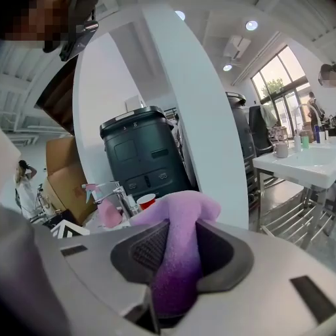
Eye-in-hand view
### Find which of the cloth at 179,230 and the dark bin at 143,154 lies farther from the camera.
the dark bin

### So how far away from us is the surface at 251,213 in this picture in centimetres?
roughly 59.9 centimetres

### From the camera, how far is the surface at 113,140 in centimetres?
roughly 66.2 centimetres

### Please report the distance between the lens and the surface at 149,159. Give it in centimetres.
roughly 67.0 centimetres

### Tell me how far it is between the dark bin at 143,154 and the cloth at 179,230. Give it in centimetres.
roughly 61.5 centimetres

